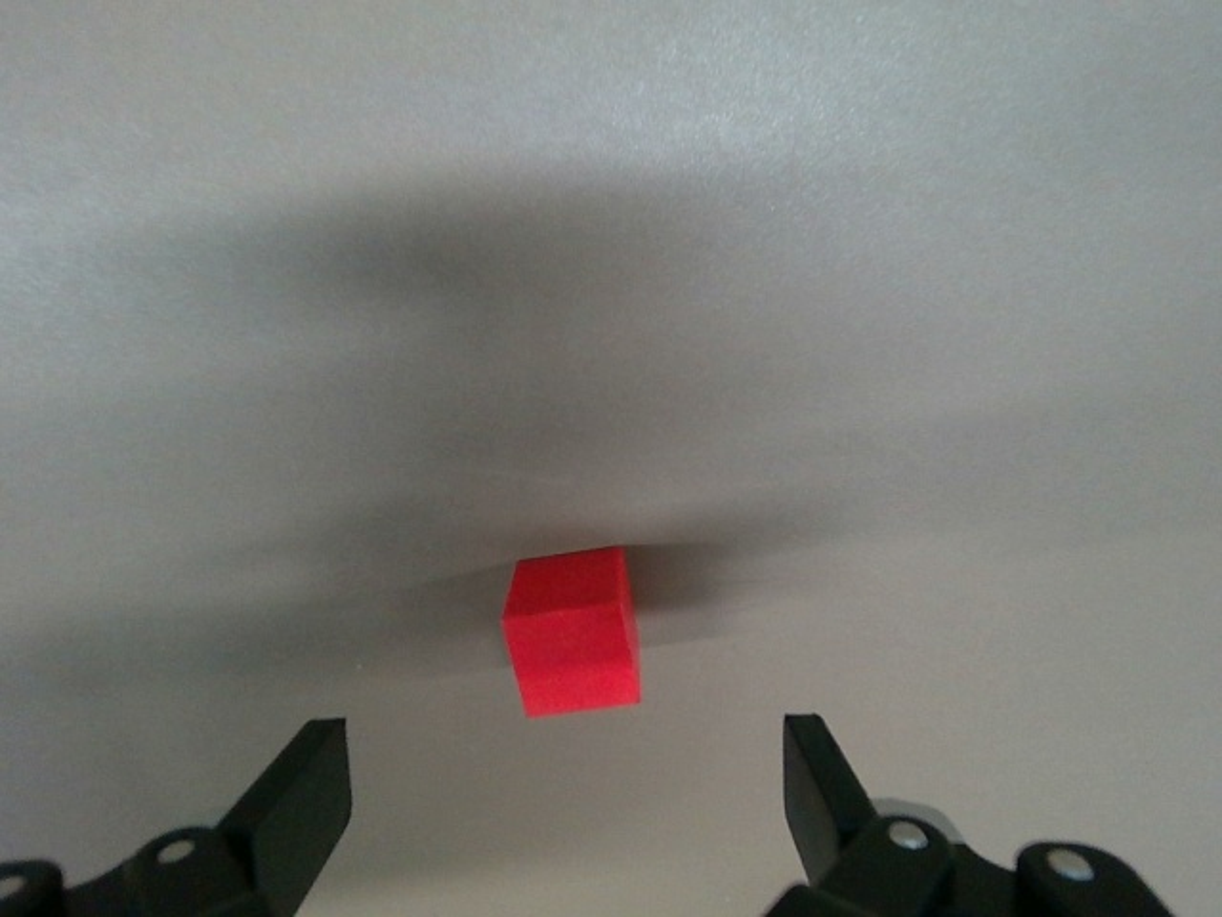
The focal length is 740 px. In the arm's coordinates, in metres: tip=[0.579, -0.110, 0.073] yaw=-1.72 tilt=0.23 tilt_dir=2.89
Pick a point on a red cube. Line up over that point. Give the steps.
Red cube: pixel (573, 633)
Going straight down, the gripper lands at: (579, 613)
Error right in the image ~ -0.001 m
Error up in the image ~ -0.006 m
Image right, in the arm's axes = (cos(yaw), sin(yaw)) = (cos(-1.72), sin(-1.72)) = (-0.149, -0.989)
Image up, in the arm's axes = (-sin(yaw), cos(yaw)) = (0.989, -0.149)
Move = error right * image right + error up * image up = -0.001 * (-0.149, -0.989) + (-0.006) * (0.989, -0.149) = (-0.006, 0.002) m
New position = tip + move = (0.579, -0.110) + (-0.006, 0.002) = (0.573, -0.108) m
Length of the move = sqrt((-0.006)**2 + 0.002**2) = 0.006 m
Lined up before the move (within 0.02 m)? 0.006 < 0.02, so yes
